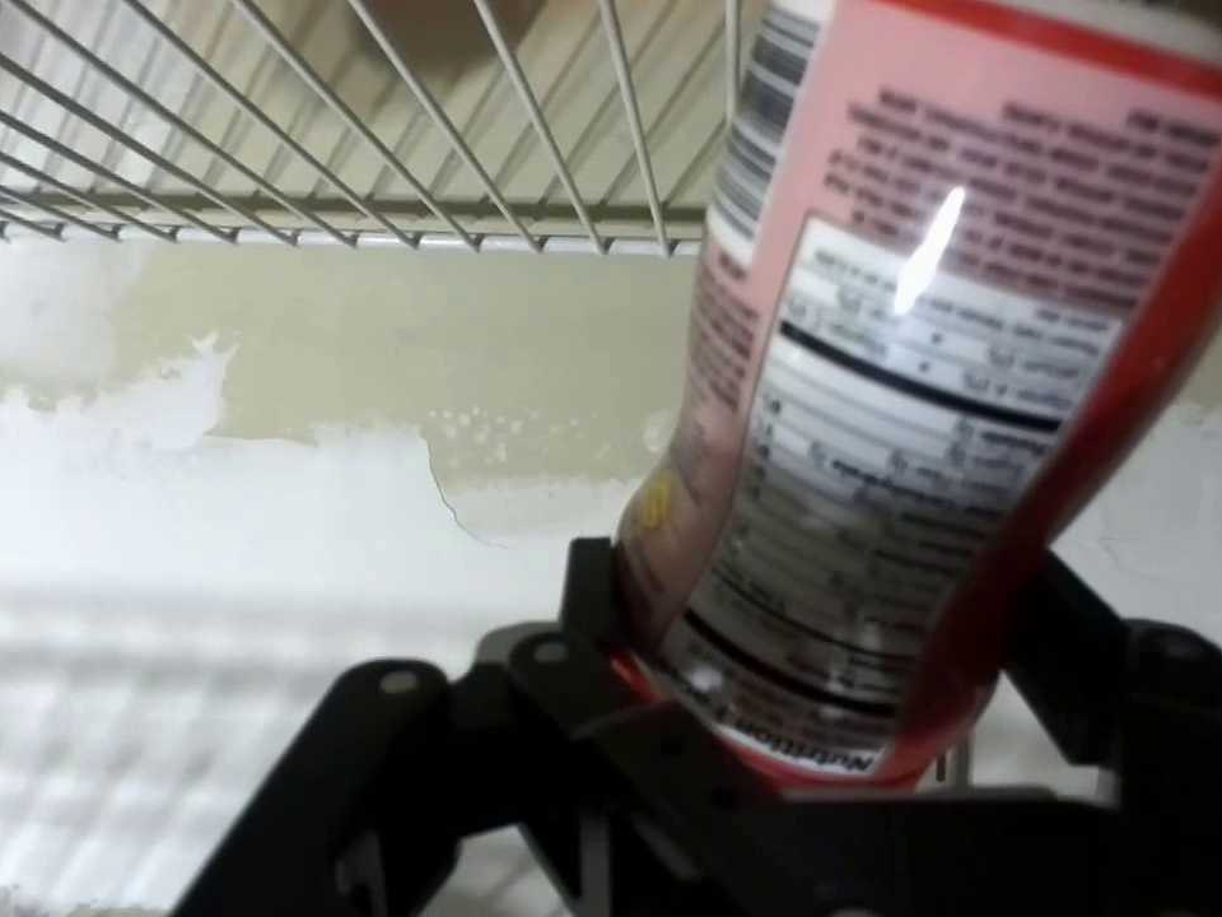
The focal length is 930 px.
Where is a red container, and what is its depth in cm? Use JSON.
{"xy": [1017, 167], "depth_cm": 8.9}
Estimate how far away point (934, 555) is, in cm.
11.4
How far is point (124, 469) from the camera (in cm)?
41.1
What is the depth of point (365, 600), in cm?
39.4
